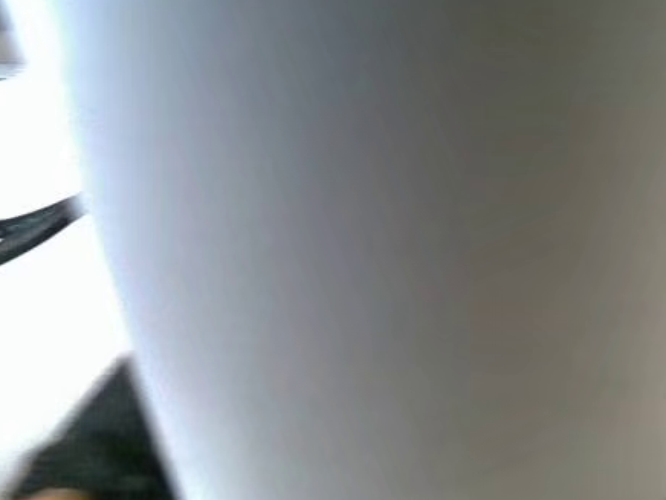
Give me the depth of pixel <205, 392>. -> ~5.9 cm
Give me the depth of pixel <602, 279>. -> ~4.8 cm
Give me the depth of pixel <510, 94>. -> ~4.1 cm
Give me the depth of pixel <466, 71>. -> ~4.1 cm
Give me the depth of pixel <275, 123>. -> ~4.5 cm
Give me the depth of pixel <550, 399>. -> ~5.2 cm
